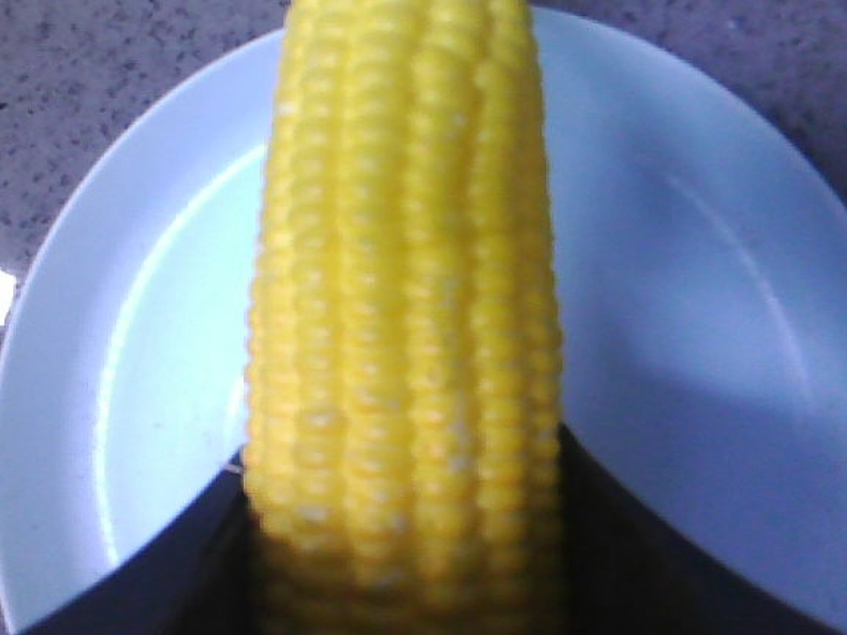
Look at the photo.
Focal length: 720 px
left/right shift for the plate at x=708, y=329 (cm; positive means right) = +5.8
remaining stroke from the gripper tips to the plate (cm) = 3.4
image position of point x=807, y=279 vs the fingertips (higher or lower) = higher
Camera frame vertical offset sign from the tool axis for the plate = up
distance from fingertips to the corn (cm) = 4.1
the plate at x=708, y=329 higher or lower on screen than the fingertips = higher
